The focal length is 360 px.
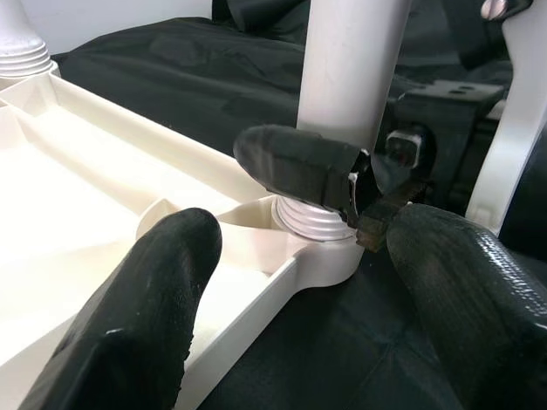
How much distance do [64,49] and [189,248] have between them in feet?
1.581

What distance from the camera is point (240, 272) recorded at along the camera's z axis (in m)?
0.178

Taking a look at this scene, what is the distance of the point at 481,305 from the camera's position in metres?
0.062

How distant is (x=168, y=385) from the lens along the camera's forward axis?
66mm

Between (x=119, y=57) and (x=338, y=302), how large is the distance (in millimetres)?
389

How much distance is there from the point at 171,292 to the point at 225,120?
10.10 inches

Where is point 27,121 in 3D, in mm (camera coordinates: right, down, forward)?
(-178, -60, 255)

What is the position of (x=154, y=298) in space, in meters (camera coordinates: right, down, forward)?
(-0.021, 0.016, 0.062)

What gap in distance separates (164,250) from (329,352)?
0.108 m

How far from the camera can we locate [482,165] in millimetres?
108

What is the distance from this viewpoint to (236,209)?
179mm

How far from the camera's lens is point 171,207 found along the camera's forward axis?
0.190 m

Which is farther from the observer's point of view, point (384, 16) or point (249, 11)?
point (249, 11)

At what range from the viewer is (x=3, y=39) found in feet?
0.920

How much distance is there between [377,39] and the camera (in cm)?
12.6

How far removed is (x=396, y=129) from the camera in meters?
0.129

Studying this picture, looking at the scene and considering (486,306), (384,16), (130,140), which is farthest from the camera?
(130,140)

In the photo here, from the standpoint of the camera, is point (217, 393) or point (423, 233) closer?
point (423, 233)

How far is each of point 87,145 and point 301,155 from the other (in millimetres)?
192

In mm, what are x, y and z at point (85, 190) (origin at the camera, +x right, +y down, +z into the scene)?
(-117, -9, 221)

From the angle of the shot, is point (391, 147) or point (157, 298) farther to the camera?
point (391, 147)

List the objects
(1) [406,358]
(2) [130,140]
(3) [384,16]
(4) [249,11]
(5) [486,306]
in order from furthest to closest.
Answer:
(4) [249,11] > (2) [130,140] > (1) [406,358] > (3) [384,16] > (5) [486,306]

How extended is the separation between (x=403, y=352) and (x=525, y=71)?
117 mm
